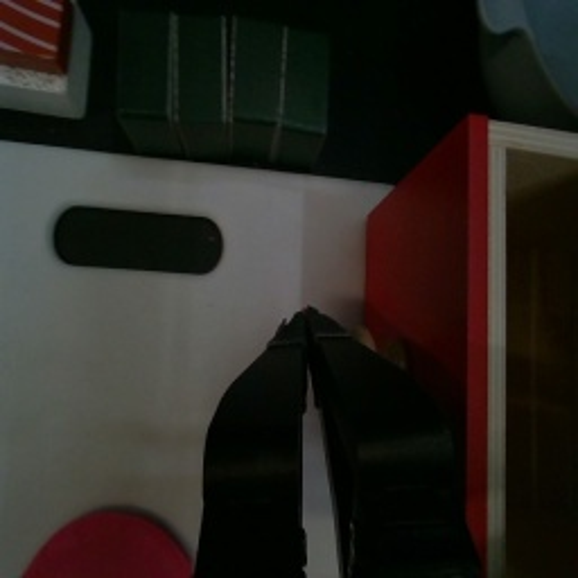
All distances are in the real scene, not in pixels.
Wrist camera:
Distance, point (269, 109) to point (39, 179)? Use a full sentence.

The distance from point (269, 109) to point (39, 179) is 11.1 cm.

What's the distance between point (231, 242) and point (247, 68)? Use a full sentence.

The straight-line distance between point (231, 242) and point (247, 68) is 5.9 cm.

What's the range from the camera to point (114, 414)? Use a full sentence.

The camera sees point (114, 414) at a depth of 16.1 cm.

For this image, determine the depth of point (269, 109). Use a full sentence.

The depth of point (269, 109) is 14.6 cm.

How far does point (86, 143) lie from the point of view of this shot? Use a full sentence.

Point (86, 143) lies at roughly 16.7 cm from the camera.

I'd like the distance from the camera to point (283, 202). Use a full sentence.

Measured from the camera, point (283, 202) is 17.7 cm away.

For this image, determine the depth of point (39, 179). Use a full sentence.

Seen from the camera, point (39, 179) lies at a depth of 16.3 cm.

